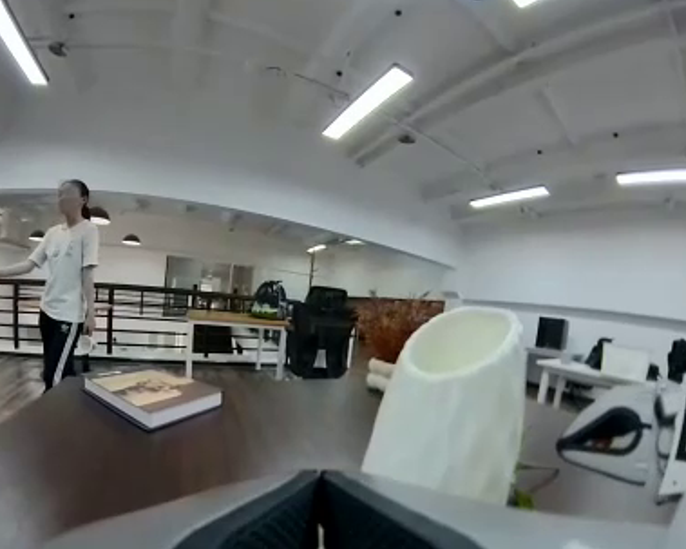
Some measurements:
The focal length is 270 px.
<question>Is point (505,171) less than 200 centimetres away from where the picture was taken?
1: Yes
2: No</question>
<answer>2</answer>
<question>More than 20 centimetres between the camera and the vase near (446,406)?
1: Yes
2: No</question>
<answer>2</answer>
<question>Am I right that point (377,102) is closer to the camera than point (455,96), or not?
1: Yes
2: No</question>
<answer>1</answer>
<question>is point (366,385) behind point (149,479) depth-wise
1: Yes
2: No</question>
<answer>1</answer>
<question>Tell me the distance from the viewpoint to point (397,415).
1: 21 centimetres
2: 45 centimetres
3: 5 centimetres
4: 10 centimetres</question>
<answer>4</answer>
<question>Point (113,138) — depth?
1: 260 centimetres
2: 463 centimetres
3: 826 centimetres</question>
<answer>1</answer>
